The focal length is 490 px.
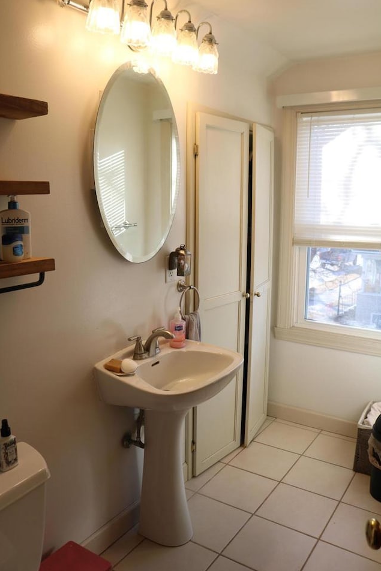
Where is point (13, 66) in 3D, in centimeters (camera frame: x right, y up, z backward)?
(-54, 66, -149)

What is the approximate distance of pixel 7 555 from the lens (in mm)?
1339

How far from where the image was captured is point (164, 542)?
213cm

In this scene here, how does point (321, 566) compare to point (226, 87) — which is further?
point (226, 87)

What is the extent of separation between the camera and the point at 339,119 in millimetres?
2963

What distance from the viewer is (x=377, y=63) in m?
2.80

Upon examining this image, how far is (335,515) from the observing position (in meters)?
2.37

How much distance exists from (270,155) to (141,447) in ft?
6.00

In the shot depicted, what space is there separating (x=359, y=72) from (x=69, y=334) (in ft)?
7.41

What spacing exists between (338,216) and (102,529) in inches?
85.1

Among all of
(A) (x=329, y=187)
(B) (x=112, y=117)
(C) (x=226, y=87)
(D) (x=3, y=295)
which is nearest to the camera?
(D) (x=3, y=295)

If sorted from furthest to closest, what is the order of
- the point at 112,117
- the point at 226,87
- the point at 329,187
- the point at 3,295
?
1. the point at 329,187
2. the point at 226,87
3. the point at 112,117
4. the point at 3,295

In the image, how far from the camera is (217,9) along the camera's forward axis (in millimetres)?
2220

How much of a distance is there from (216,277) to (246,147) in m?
0.74

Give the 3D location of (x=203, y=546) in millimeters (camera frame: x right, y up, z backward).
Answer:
(55, -1135, -2139)

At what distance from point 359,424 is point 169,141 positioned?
1840mm

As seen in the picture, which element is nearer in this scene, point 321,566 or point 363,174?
point 321,566

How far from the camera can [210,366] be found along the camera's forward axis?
2248mm

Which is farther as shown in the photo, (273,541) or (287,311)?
(287,311)

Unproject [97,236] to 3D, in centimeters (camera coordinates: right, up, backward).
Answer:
(-35, 19, -188)

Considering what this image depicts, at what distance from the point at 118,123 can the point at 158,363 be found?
1.01m

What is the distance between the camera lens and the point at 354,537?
2215 millimetres

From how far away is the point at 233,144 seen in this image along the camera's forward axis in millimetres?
2600
